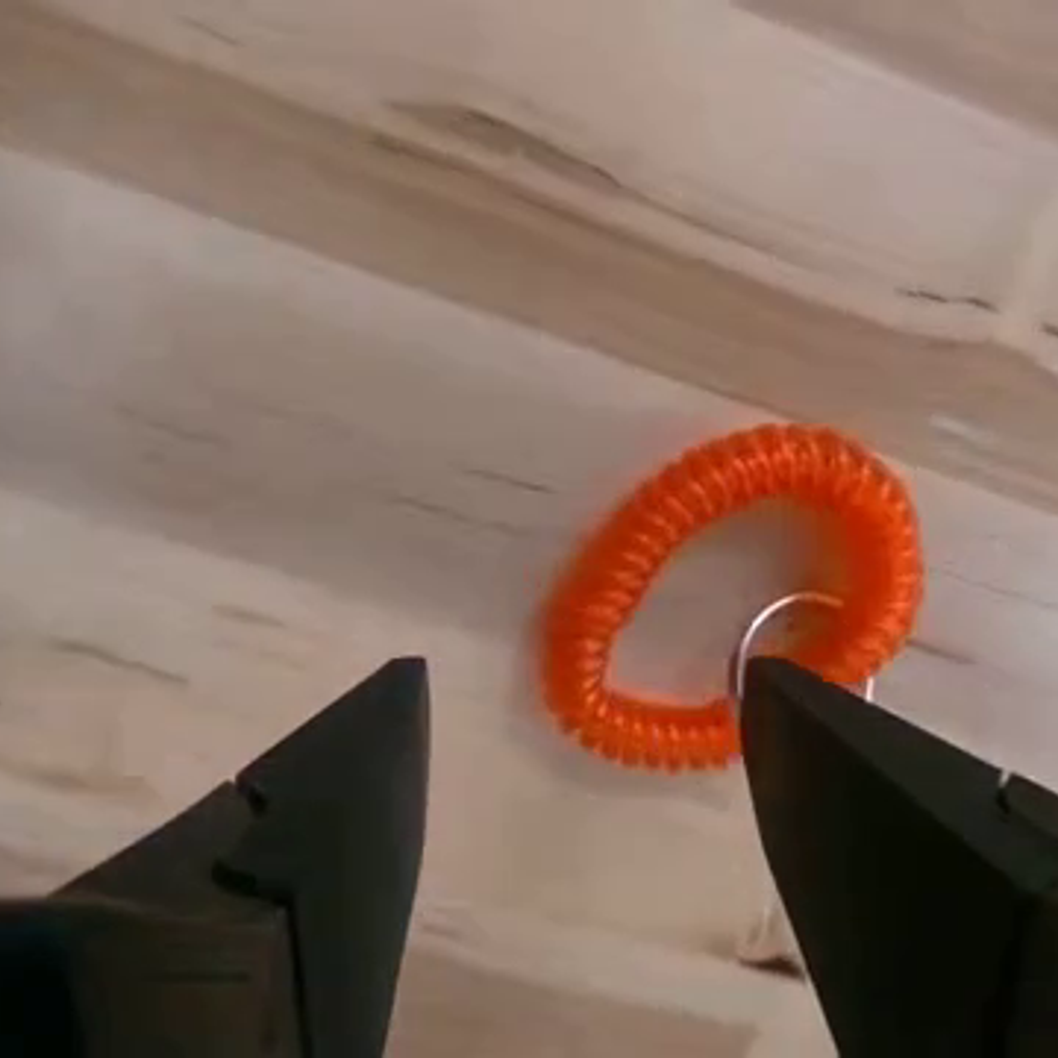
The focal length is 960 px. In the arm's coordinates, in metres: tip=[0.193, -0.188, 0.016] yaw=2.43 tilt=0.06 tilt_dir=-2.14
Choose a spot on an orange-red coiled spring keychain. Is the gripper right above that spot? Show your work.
Orange-red coiled spring keychain: at (736, 598)
Where the gripper would land: (582, 607)
Gap right in the picture ~ 0.023 m
Gap up in the picture ~ 0.000 m
Picture right, in the arm's axes = (cos(yaw), sin(yaw)) = (cos(2.43), sin(2.43)) = (-0.757, 0.653)
Picture up, in the arm's axes = (-sin(yaw), cos(yaw)) = (-0.653, -0.757)
Move = gap right * picture right + gap up * picture up = 0.023 * (-0.757, 0.653) + 0.000 * (-0.653, -0.757) = (-0.017, 0.015) m
Goal = tip + move = (0.193, -0.188) + (-0.017, 0.015) = (0.176, -0.173) m
Distance to move = sqrt((-0.017)**2 + 0.015**2) = 0.023 m
Lined up (within 0.02 m)? 0.023 >= 0.02, so no
